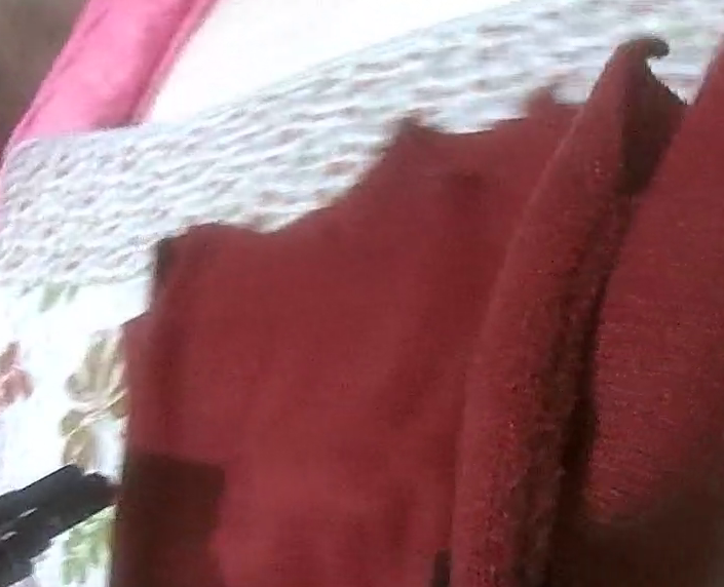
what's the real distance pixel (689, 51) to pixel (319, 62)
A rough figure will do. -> 29 centimetres.
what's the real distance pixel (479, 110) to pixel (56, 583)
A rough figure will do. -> 49 centimetres.
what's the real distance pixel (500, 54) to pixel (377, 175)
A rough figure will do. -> 10 centimetres.
